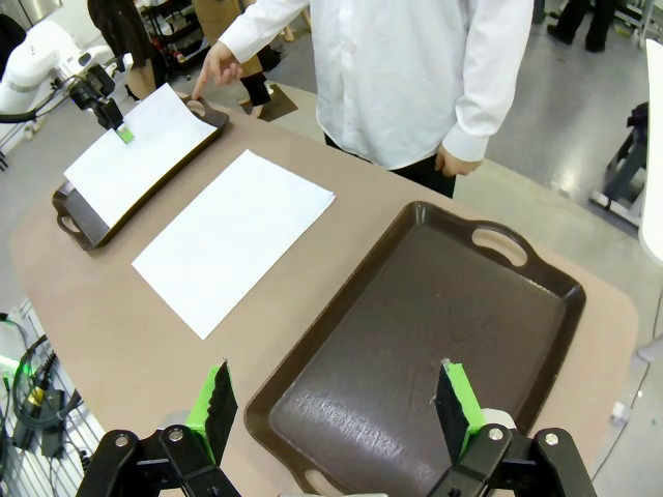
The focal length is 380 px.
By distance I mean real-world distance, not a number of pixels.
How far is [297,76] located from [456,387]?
8.000ft

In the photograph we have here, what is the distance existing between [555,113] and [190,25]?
252.6cm

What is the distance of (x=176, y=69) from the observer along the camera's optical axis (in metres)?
2.423

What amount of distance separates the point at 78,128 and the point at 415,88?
9.792ft

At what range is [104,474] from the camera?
0.072m

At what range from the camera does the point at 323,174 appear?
631mm

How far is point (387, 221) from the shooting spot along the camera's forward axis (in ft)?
1.788

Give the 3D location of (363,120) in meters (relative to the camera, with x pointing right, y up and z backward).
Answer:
(0.068, 0.255, -0.657)

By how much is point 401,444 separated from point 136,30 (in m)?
2.438

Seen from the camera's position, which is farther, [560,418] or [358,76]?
[358,76]

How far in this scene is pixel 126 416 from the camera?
0.481 meters

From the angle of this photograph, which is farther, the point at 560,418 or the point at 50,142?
the point at 50,142

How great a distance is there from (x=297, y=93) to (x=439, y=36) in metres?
1.789

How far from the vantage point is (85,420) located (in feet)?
1.712

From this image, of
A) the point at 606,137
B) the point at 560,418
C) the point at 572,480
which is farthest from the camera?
the point at 606,137

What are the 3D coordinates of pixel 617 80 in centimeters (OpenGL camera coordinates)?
(193.9, 119.5, -174.6)

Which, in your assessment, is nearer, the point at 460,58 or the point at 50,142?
the point at 460,58

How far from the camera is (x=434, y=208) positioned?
0.513 metres

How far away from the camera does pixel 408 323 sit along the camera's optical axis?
0.459 metres

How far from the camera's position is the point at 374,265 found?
503 mm

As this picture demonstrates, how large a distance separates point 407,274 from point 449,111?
0.297m

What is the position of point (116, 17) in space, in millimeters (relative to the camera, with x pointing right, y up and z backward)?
(-1214, 1412, -1624)

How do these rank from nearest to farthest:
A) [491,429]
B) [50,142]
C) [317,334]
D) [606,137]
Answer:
[491,429] → [317,334] → [606,137] → [50,142]
